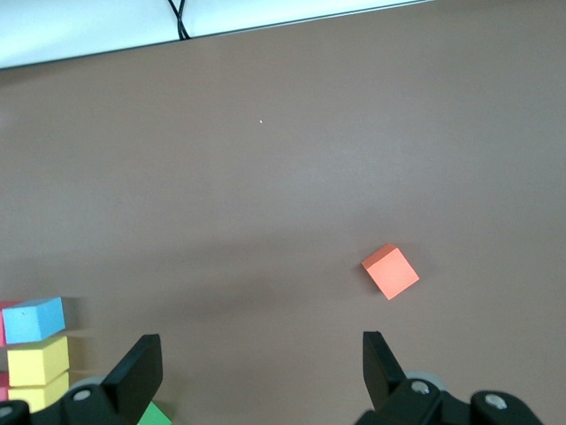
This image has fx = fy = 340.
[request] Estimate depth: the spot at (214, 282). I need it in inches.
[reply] 24.2
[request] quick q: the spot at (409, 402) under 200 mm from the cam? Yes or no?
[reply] Yes
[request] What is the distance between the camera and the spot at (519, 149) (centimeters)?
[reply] 58.1
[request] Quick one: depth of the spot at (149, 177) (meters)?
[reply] 0.614
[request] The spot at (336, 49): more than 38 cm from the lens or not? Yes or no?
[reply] Yes
